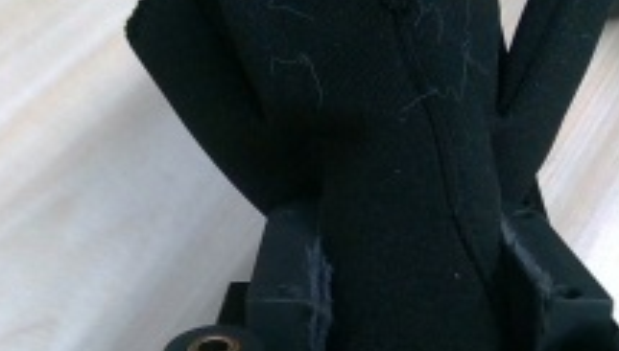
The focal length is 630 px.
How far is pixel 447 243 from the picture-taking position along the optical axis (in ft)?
0.28

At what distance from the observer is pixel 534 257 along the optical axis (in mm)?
84

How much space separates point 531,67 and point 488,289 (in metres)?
0.04

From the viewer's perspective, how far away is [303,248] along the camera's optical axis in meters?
0.09

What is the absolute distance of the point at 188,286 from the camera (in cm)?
18.1

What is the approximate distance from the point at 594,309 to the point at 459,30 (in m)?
0.04

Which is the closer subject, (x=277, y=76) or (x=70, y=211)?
(x=277, y=76)

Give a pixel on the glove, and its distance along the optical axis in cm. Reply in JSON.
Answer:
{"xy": [384, 38], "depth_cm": 9.1}

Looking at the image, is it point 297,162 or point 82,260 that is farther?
point 82,260

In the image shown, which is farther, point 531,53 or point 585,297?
point 531,53

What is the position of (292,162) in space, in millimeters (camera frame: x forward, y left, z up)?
(101, 3, 2)

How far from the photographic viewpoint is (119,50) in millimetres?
212

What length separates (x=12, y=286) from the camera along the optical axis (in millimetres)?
177

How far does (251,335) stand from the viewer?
2.96 inches

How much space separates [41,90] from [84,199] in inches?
1.61

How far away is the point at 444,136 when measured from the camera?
0.09m

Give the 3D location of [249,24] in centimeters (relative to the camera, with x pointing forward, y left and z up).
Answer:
(9.4, 0.9, 2.2)

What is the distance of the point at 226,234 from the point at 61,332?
0.05 m
